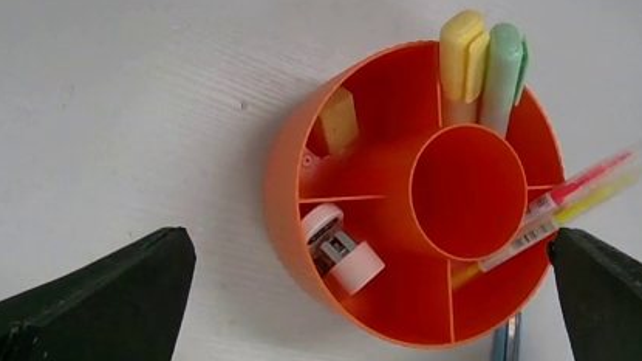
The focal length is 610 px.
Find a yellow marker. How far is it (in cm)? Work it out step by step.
Pixel: (464, 37)
Opposite edges: (440, 67), (484, 67)
Span in the image = 484 - 440 = 44 px
True span ≈ 2.1 cm
Distance from the camera = focal length · true span / span in the image = 610 · 2.1 / 44 = 29.1 cm
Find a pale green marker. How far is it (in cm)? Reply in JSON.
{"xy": [506, 48], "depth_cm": 27.4}
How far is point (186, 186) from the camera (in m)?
0.332
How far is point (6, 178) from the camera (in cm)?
29.6
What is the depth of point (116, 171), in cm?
31.7
